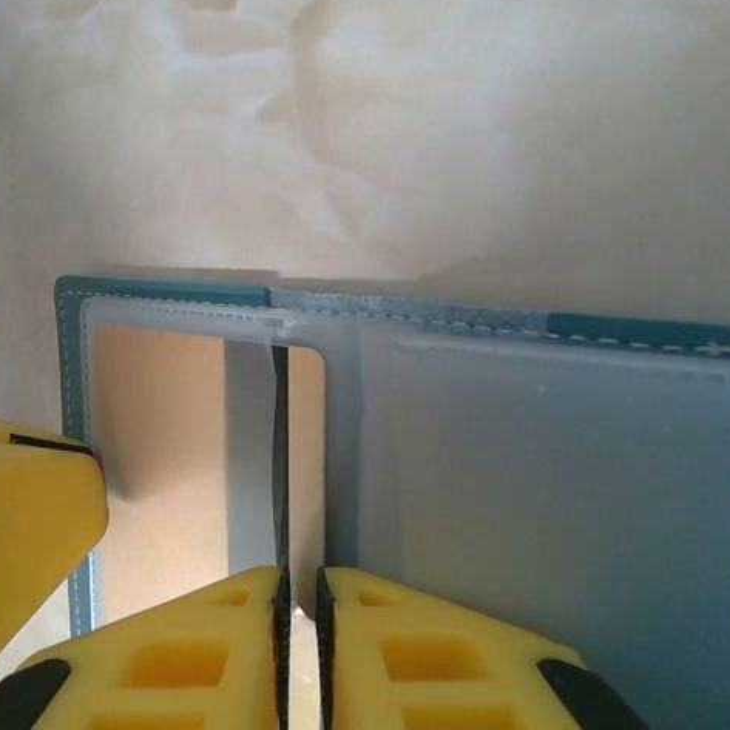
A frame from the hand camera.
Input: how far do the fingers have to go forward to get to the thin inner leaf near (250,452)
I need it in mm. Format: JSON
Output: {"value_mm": 13}
